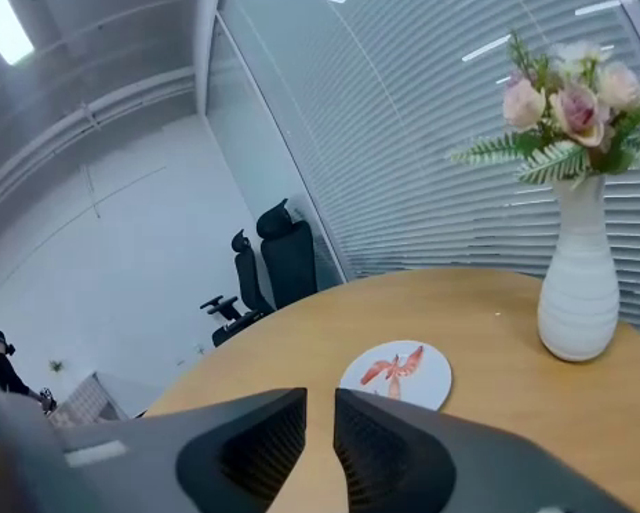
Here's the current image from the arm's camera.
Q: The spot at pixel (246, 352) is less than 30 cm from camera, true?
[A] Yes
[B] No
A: [B] No
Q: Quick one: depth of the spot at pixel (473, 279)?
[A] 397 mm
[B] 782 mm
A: [A] 397 mm
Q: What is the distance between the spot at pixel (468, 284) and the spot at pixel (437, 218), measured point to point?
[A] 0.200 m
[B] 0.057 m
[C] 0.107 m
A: [A] 0.200 m
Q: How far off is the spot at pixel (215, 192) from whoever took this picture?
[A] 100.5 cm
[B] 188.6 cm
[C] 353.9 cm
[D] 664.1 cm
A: [B] 188.6 cm
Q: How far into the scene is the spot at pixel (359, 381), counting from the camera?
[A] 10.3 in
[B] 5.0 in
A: [A] 10.3 in
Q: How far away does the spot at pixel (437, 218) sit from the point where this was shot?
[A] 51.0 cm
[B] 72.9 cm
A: [A] 51.0 cm
